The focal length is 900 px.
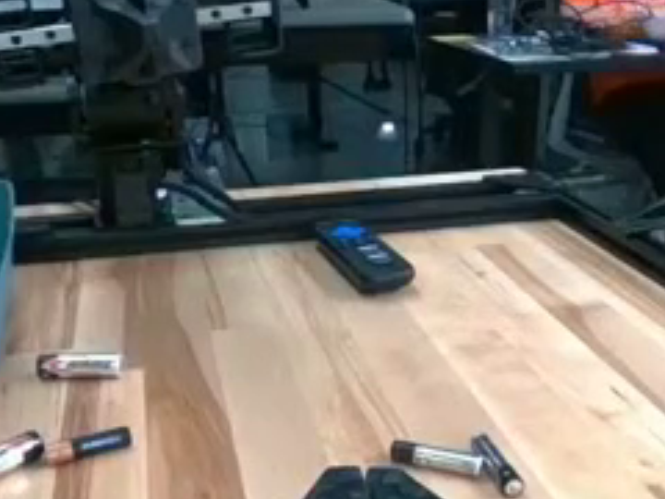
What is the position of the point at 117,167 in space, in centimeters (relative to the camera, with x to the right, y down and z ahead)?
(-17.2, -6.4, 72.4)

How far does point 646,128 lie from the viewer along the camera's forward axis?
285.4 cm

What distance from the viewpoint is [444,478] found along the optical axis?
0.42 meters

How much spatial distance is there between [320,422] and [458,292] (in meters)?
0.21

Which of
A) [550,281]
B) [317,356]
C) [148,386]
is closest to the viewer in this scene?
[148,386]

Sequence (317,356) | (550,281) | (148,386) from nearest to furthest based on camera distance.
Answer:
(148,386), (317,356), (550,281)

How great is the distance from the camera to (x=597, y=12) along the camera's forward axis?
2626 millimetres

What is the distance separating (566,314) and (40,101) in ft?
2.72

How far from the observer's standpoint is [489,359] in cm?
54.2

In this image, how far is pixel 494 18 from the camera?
9.348ft

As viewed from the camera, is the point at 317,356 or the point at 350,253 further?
the point at 350,253

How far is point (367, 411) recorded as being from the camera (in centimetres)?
47.9

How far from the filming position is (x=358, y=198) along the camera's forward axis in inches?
33.01

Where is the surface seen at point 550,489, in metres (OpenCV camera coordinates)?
(0.099, 0.110, 0.407)

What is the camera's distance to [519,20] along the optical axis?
2907 mm

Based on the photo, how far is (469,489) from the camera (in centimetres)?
40.6

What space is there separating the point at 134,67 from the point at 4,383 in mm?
201

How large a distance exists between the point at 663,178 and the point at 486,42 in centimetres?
73.9

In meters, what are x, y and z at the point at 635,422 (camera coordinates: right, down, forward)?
(0.156, 0.090, 0.465)

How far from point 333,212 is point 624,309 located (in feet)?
0.92

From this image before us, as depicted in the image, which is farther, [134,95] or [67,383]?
[134,95]

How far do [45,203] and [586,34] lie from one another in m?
2.12
